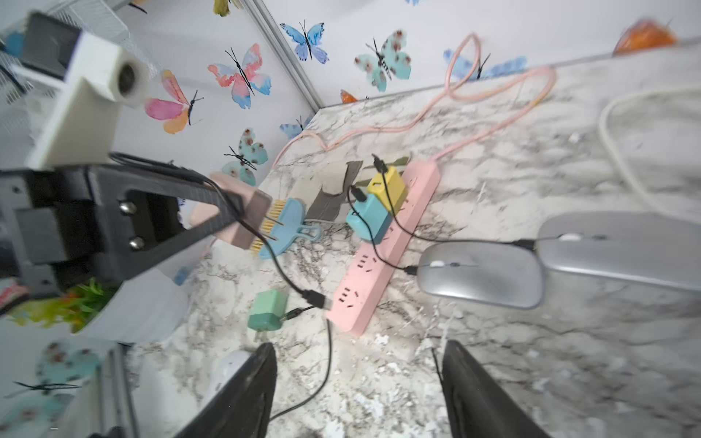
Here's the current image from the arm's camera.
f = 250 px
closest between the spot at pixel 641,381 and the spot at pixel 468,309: the spot at pixel 641,381
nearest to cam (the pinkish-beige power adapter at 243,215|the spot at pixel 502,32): the pinkish-beige power adapter at 243,215
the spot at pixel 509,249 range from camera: 0.231 m
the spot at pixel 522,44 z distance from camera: 0.390 m
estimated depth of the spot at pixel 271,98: 0.679 m
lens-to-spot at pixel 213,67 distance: 0.576 m
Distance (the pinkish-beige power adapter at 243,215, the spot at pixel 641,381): 0.283 m
